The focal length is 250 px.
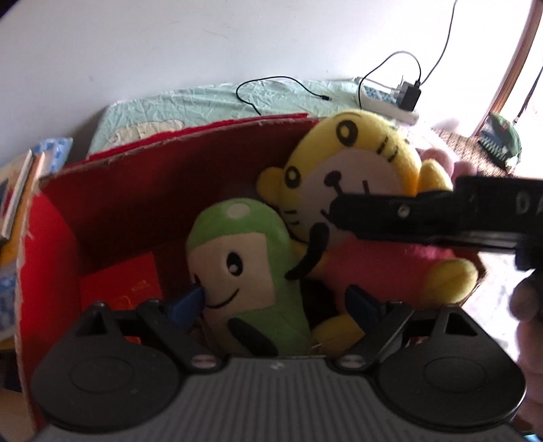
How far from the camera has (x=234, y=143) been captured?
188mm

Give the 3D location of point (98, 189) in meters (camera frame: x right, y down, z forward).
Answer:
(-0.140, -0.028, 0.157)

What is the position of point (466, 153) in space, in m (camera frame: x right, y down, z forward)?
(0.751, -0.290, 0.775)

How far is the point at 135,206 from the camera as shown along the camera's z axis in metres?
0.19

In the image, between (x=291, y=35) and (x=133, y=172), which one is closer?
(x=133, y=172)

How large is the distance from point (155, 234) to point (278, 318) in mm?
148

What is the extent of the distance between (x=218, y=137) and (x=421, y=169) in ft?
0.47

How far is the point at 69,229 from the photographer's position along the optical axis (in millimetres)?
164

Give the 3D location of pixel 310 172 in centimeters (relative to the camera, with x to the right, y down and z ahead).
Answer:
(2.1, -3.6, 16.7)

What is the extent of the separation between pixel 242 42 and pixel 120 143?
0.33 metres

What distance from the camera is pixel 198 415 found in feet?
0.13

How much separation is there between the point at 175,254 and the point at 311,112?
38.3cm

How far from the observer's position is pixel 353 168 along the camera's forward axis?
15.0 cm

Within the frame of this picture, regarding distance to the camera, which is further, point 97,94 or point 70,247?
point 97,94

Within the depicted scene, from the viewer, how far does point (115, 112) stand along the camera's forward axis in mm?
394

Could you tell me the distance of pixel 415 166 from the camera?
13.7 centimetres

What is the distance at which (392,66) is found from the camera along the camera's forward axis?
1.957 feet

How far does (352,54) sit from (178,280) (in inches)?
26.14

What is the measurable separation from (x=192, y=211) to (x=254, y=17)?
458 millimetres

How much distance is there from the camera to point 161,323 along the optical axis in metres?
0.08

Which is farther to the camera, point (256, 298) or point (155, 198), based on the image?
point (155, 198)

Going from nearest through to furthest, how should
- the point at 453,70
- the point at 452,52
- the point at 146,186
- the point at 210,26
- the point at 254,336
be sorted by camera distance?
the point at 254,336
the point at 146,186
the point at 210,26
the point at 452,52
the point at 453,70

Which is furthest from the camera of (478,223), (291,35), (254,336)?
(291,35)
